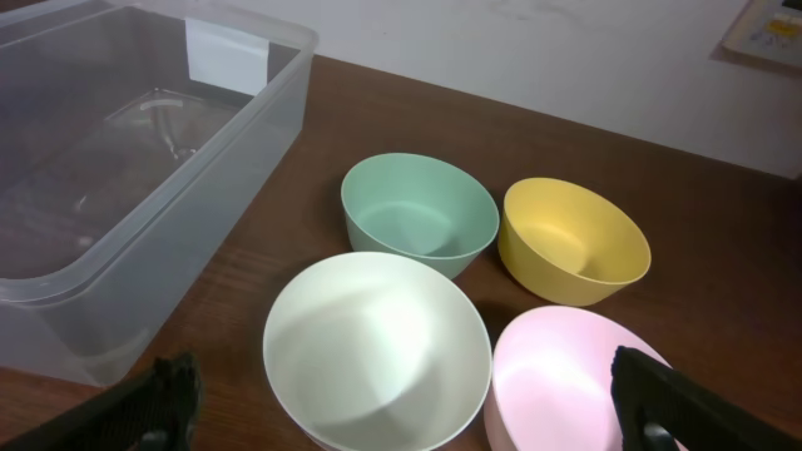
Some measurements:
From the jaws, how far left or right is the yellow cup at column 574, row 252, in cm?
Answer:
right: 16.0 cm
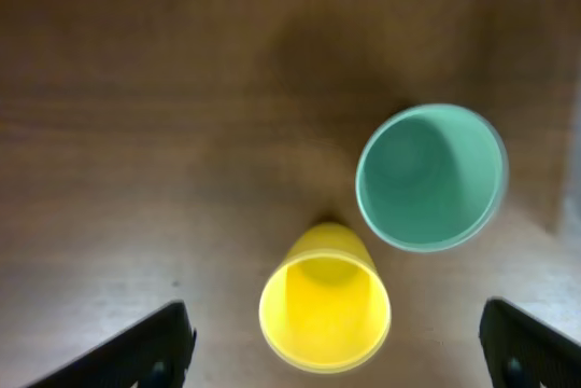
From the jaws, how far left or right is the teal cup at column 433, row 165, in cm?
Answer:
right: 6.8 cm
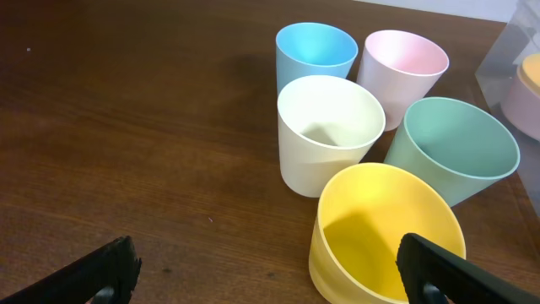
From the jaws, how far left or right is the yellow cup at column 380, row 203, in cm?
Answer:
right: 7.4 cm
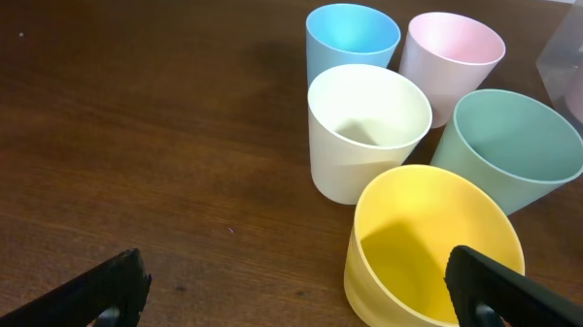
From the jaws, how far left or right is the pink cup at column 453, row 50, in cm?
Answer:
right: 14.0 cm
